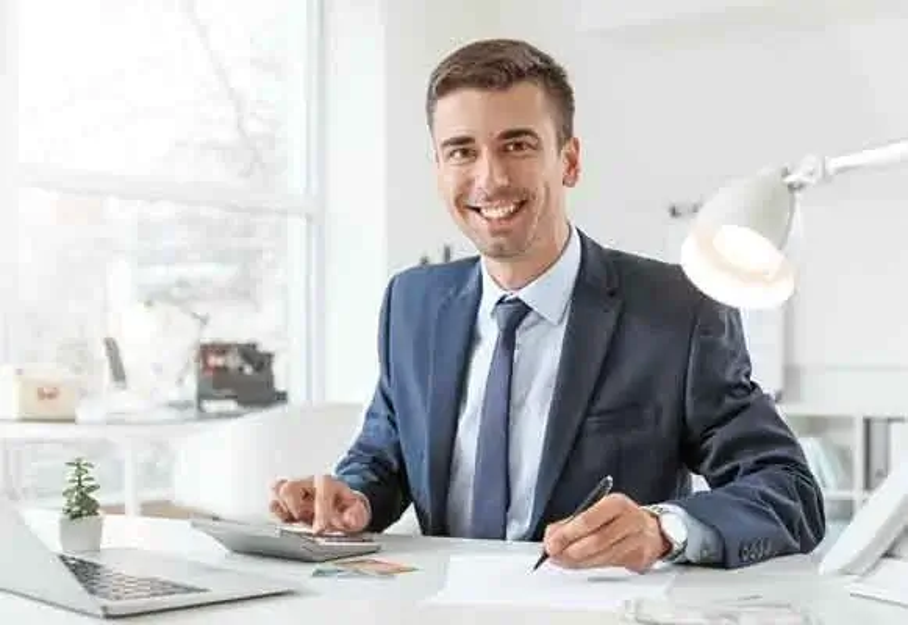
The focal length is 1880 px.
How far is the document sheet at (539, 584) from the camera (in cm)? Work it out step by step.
Endpoints: (445, 578), (667, 586)
True size ≈ 18.6 cm
Apparent size = √((667 - 445)² + (586 - 578)²) = 222 px
Distance = focal length · true size / apparent size = 1880 · 18.6 / 222 = 157.5 cm
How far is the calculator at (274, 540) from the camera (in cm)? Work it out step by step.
Endpoints: (191, 524), (378, 551)
True size ≈ 17.4 cm
Apparent size = √((378 - 191)² + (551 - 524)²) = 189 px
Distance = focal length · true size / apparent size = 1880 · 17.4 / 189 = 173.1 cm
